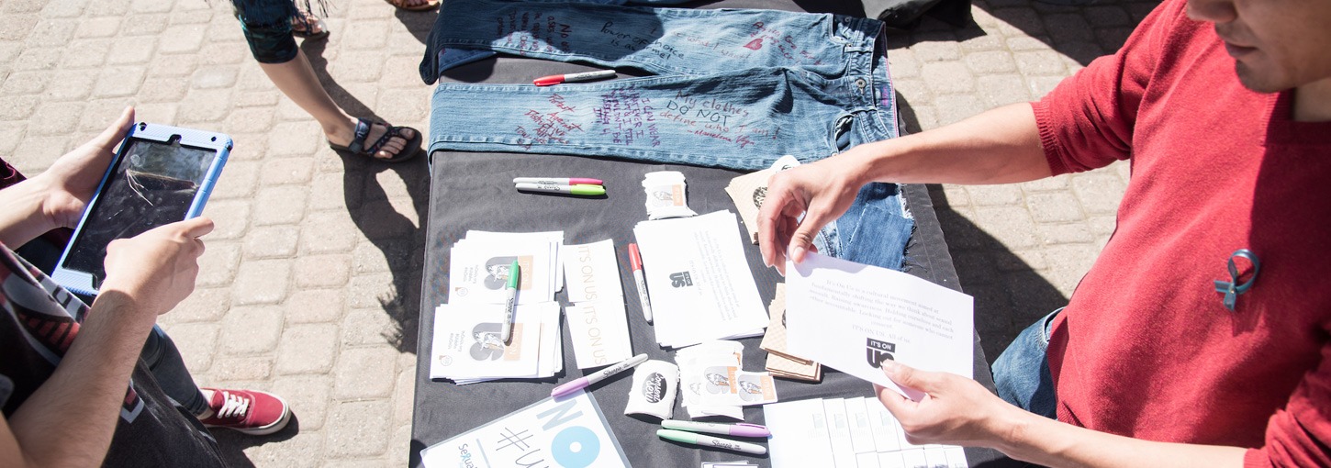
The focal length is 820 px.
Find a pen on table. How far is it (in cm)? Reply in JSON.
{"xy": [711, 441], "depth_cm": 105.4}
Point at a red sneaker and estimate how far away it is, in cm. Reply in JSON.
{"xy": [246, 411], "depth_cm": 159.6}
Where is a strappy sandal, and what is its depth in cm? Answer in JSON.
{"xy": [379, 142], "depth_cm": 201.5}
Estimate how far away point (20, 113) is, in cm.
214.7
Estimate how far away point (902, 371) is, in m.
0.941
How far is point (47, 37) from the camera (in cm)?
232.9
